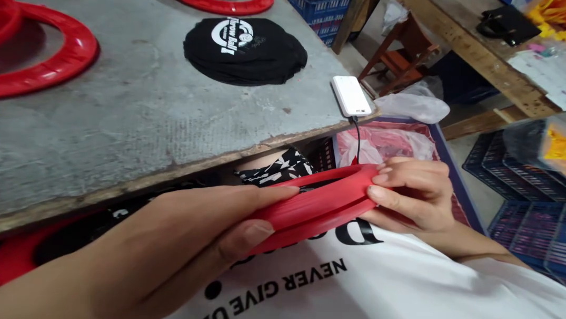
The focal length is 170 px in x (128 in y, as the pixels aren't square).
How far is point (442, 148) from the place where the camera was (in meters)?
0.688

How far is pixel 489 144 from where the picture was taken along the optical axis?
1025 millimetres

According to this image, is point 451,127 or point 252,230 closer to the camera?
point 252,230

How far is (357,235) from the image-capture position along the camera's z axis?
0.548ft

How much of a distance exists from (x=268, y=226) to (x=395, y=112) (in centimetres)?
89.8

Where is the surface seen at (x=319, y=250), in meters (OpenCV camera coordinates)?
(0.035, 0.111, 0.163)

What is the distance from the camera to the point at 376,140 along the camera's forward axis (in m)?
0.776

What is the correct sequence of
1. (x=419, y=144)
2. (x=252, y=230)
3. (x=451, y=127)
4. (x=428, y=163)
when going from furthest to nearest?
(x=451, y=127) → (x=419, y=144) → (x=428, y=163) → (x=252, y=230)

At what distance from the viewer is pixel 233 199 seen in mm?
113

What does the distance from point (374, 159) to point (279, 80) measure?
0.625 m

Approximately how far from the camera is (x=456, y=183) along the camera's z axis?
654 mm

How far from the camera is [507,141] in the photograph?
2.863 ft

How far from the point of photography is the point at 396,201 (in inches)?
4.65

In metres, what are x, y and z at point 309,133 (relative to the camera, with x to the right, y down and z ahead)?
(0.059, -0.077, 0.359)

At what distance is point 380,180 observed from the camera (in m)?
0.132

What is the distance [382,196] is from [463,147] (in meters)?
1.784

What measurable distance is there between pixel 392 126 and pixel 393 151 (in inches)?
7.11

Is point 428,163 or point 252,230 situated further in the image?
point 428,163

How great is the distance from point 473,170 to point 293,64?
1.646 meters

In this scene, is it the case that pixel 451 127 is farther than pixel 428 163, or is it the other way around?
pixel 451 127

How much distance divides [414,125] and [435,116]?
177 mm

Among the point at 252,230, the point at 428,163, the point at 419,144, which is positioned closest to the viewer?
the point at 252,230

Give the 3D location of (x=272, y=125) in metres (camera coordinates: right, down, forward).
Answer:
(-0.020, -0.096, 0.359)
